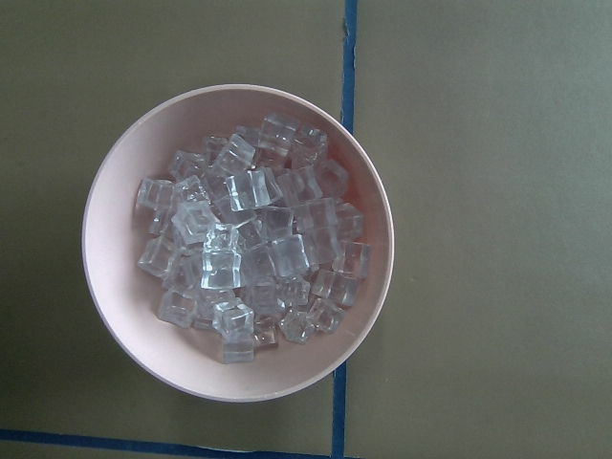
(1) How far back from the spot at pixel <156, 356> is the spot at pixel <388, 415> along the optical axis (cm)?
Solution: Around 6.8cm, I think.
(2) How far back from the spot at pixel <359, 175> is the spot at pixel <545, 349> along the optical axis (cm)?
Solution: Around 5.8cm, I think.
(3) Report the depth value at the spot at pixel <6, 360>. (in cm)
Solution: It's roughly 40.0cm from the lens.
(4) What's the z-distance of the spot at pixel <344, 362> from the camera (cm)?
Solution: 37.0cm, roughly.
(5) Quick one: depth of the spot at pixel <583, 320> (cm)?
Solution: The depth is 35.4cm.
